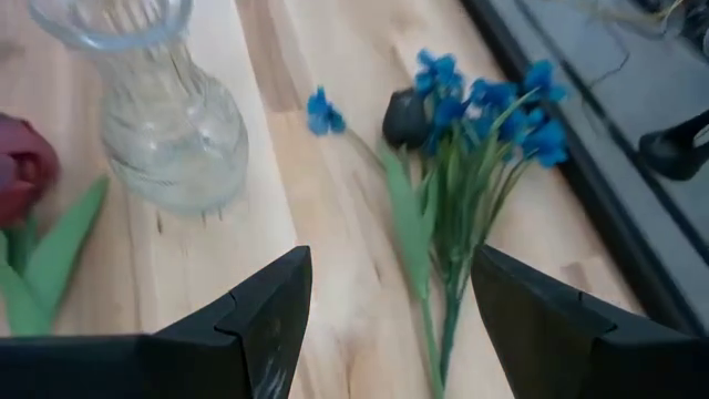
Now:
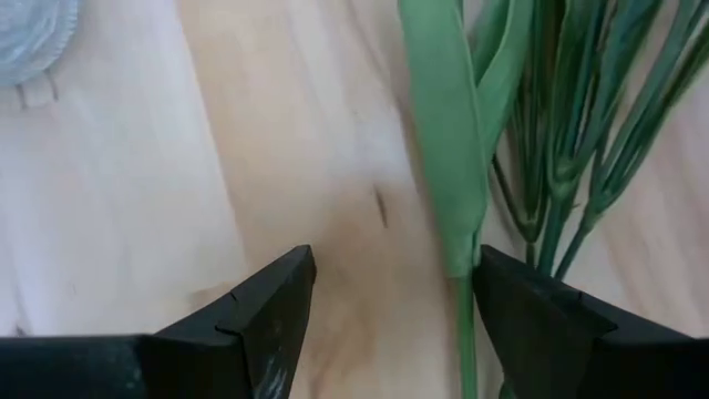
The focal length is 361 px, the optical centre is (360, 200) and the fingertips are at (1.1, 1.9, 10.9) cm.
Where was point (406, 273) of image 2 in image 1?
[391, 305]
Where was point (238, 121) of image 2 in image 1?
[310, 236]
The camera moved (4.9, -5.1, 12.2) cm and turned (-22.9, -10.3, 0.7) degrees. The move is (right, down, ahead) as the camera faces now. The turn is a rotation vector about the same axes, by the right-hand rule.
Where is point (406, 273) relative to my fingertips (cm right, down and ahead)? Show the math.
In image 1: (391, 305)
Lens distortion: small
Corrected for the turn = (391, 305) rotated by (22.9, 10.3, -0.7) degrees = (457, 157)
Parallax in y = 157 − 273 = -116 px
Pixels from centre = 157 − 200 = -43 px
Depth = (focal length × move down − pixels from centre × move ahead) / parallax = (361 × (-5.1) − (-43) × 12.2) / (-116) = (-1841.1 − (-524.6)) / (-116) = -1316.5 / (-116) = 11.3 cm
Right of the camera = (x − centre x) × depth / focal length = (406 − 360) × 11.3 / 361 = 1.4 cm
Down from the camera = (y − centre y) × depth / focal length = (273 − 200) × 11.3 / 361 = 2.3 cm
From the fingertips = (right, down, depth) − fingertips = (1.4, 2.3, 11.3) − (1.1, 1.9, 10.9) = (0.3, 0.4, 0.4) cm
Between the fingers? yes
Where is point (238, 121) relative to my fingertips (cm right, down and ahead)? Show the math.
In image 1: (310, 236)
Lens distortion: small
Corrected for the turn = (310, 236) rotated by (22.9, 10.3, -0.7) degrees = (375, 88)
Parallax in x = 375 − 238 = 137 px
Pixels from centre = 375 − 360 = 15 px
Depth = (focal length × move right − pixels from centre × move ahead) / parallax = (361 × 4.9 − 15 × 12.2) / 137 = (1768.9 − 183) / 137 = 1585.9 / 137 = 11.6 cm
Right of the camera = (x − centre x) × depth / focal length = (238 − 360) × 11.6 / 361 = -3.9 cm
Down from the camera = (y − centre y) × depth / focal length = (121 − 200) × 11.6 / 361 = -2.5 cm
From the fingertips = (right, down, depth) − fingertips = (-3.9, -2.5, 11.6) − (1.1, 1.9, 10.9) = (-5.0, -4.4, 0.7) cm
Between the fingers? no
